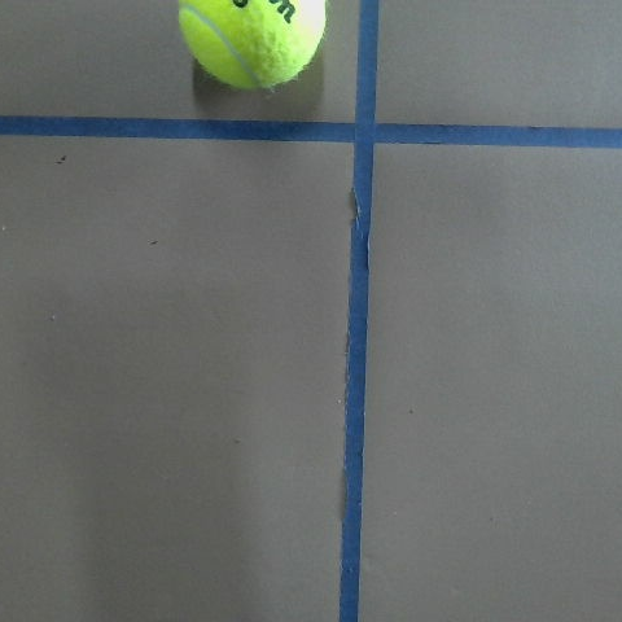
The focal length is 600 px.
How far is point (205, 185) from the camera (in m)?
0.318
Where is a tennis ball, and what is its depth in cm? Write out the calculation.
Position in the image: (253, 44)
Edge pixels: (188, 44), (318, 44)
Span in pixels = 318 - 188 = 130 px
Real span: about 5.9 cm
Depth = focal length * real span / span in pixels = 600 * 5.9 / 130 = 27.2 cm
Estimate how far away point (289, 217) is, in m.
0.318
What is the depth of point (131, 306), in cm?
32.2
